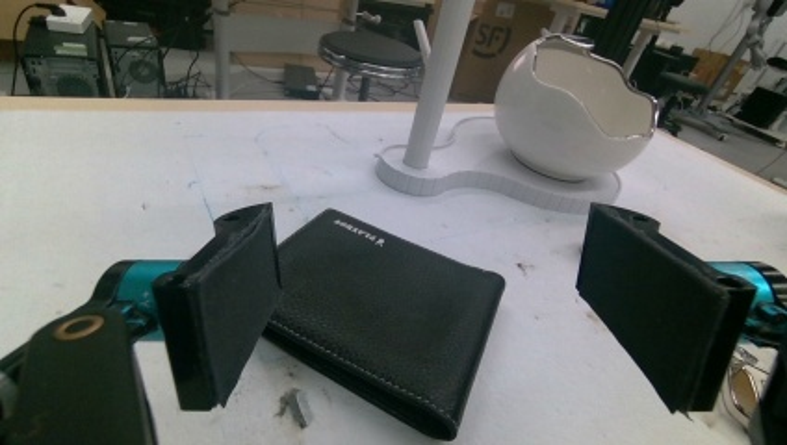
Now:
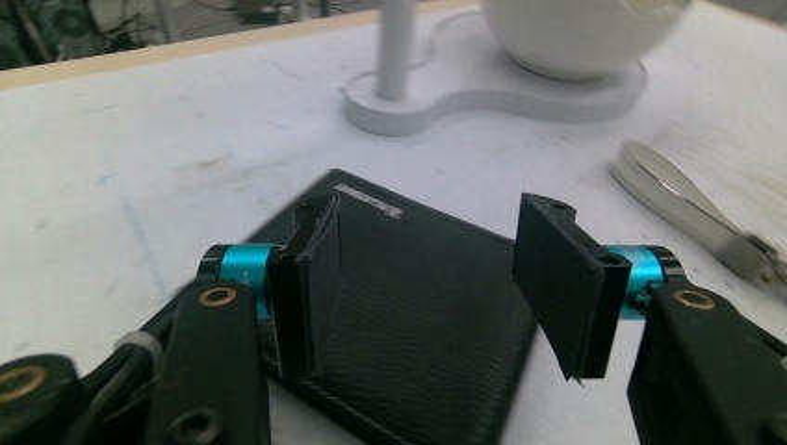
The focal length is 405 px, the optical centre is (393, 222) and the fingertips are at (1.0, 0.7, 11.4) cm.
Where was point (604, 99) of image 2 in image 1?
[583, 196]
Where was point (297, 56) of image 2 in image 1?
[345, 125]
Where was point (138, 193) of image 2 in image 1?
[216, 198]
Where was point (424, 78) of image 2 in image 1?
[442, 157]
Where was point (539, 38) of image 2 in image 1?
[535, 142]
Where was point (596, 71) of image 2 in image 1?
[579, 175]
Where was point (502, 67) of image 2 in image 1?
[505, 161]
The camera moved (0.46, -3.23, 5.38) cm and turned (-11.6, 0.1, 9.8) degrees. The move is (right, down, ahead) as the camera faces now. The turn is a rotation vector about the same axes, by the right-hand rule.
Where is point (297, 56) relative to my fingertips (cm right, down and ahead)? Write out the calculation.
Same point in image 1: (345, 125)
Lens distortion: small
Without the rotation = (345, 125) rotated by (11.6, -0.1, -9.8) degrees = (317, 44)
Shift in x = 317 - 297 = 20 px
Pixels from centre = 317 - 393 = -76 px
Depth = (focal length * move right - pixels from centre * move ahead) / shift = (405 * 0.46 - (-76) * 5.38) / 20 = (186.3 - (-408.88)) / 20 = 595.18 / 20 = 29.8 cm
Right of the camera = (x - centre x) * depth / focal length = (297 - 393) * 29.8 / 405 = -7.1 cm
Down from the camera = (y - centre y) * depth / focal length = (56 - 222) * 29.8 / 405 = -12.2 cm
Offset = (right, down, depth) - fingertips = (-7.1, -12.2, 29.8) - (1.0, 0.7, 11.4) = (-8.1, -12.9, 18.4) cm
Would closing now pinch that exact spot? no
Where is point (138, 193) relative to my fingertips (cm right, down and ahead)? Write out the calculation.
Same point in image 1: (216, 198)
Lens distortion: small
Without the rotation = (216, 198) rotated by (11.6, -0.1, -9.8) degrees = (202, 146)
Shift in x = 202 - 138 = 64 px
Pixels from centre = 202 - 393 = -191 px
Depth = (focal length * move right - pixels from centre * move ahead) / shift = (405 * 0.46 - (-191) * 5.38) / 64 = (186.3 - (-1027.58)) / 64 = 1213.88 / 64 = 19.0 cm
Right of the camera ≈ -12.1 cm
Down from the camera ≈ -1.4 cm
Offset = (right, down, depth) - fingertips = (-12.1, -1.4, 19.0) - (1.0, 0.7, 11.4) = (-13.1, -2.1, 7.6) cm
Would closing now pinch that exact spot? no
